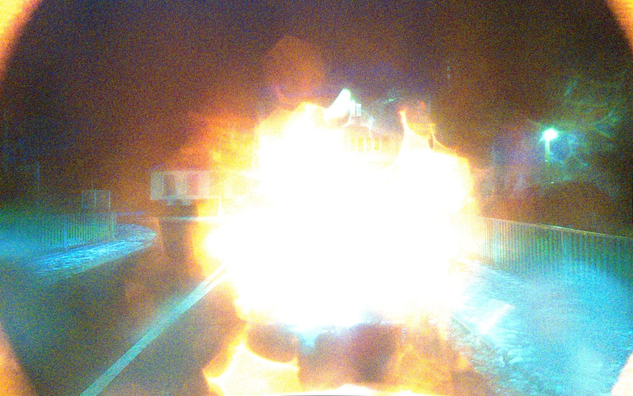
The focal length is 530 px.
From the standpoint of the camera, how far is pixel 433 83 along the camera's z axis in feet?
85.9

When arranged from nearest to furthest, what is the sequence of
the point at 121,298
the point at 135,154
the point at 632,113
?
the point at 121,298 < the point at 632,113 < the point at 135,154

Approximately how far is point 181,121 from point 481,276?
213ft

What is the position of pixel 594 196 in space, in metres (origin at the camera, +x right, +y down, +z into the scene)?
(6.30, 0.05, 12.27)

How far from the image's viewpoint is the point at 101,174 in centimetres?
6220

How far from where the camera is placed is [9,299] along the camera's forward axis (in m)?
8.18

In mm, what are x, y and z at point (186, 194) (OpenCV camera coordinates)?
(-12820, -24, 50454)

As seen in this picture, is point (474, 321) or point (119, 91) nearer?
point (474, 321)

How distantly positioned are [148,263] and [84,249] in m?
2.84

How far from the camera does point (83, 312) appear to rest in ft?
23.9

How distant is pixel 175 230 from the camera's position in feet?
165

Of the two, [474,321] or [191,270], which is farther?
[191,270]

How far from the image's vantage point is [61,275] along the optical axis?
33.9 feet

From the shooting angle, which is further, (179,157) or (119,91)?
(119,91)

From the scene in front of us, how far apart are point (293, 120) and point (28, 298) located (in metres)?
42.7

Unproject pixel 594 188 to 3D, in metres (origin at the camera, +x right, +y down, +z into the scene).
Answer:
(6.37, -0.13, 12.43)

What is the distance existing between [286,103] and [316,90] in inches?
127

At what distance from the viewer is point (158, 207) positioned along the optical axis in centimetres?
4950

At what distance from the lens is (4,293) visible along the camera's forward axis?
8.42 meters

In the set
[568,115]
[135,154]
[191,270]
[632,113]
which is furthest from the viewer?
[135,154]

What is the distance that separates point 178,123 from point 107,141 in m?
9.10

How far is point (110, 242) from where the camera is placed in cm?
1610

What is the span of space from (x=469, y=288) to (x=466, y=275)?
52.4 inches
